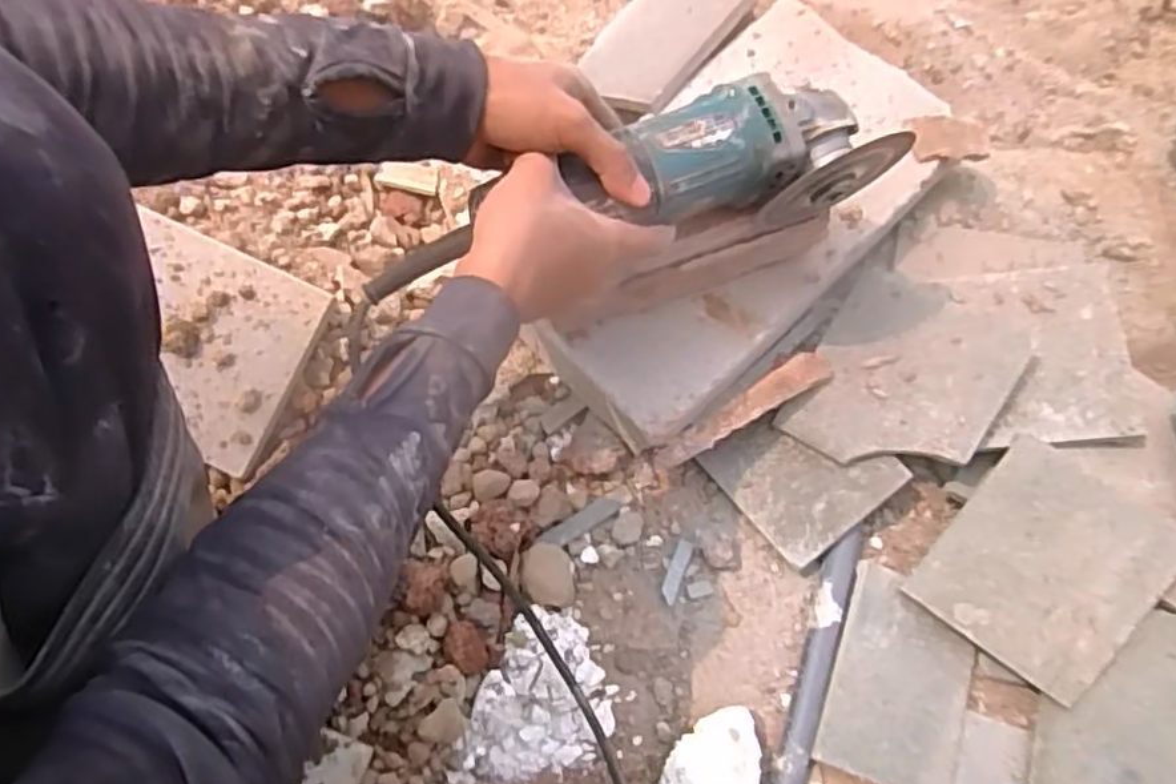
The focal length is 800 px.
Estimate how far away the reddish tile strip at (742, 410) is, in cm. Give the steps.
Endpoints: (652, 461), (825, 359)
Actual size ≈ 15.2 cm
Apparent size = sqrt((825 - 652)^2 + (461 - 359)^2) = 201 px
Depth = focal length * actual size / apparent size = 800 * 15.2 / 201 = 60.5 cm
